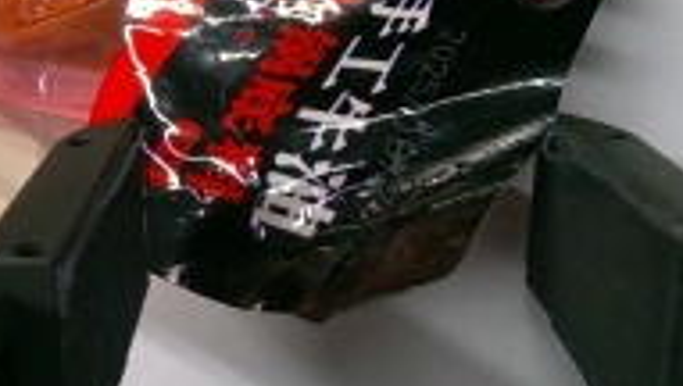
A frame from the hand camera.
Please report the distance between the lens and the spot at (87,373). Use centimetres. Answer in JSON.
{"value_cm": 7.5}

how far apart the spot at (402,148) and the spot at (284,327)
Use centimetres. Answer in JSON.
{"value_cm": 3.6}

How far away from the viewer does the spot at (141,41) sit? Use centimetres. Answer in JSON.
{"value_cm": 12.4}

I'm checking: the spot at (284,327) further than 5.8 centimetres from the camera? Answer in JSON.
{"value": true}

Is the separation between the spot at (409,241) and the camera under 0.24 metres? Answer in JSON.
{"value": true}

